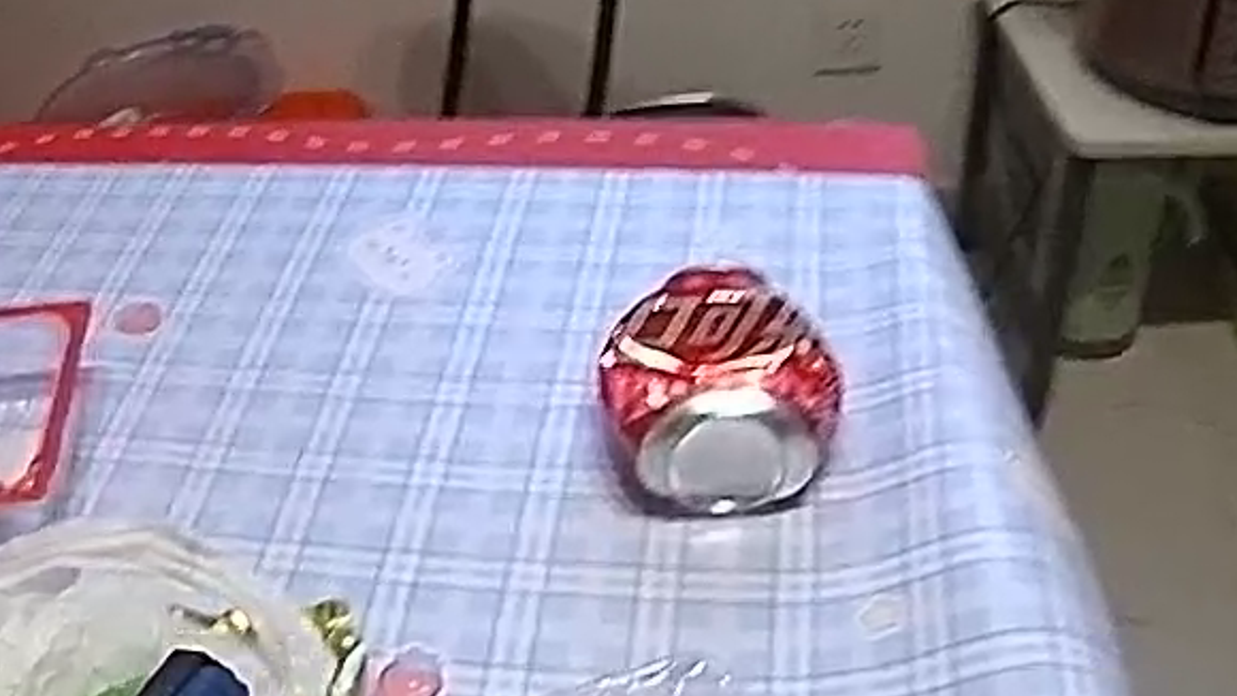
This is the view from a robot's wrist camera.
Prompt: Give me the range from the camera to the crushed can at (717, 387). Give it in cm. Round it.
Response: 52

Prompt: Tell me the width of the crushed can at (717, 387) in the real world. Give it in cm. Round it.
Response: 10

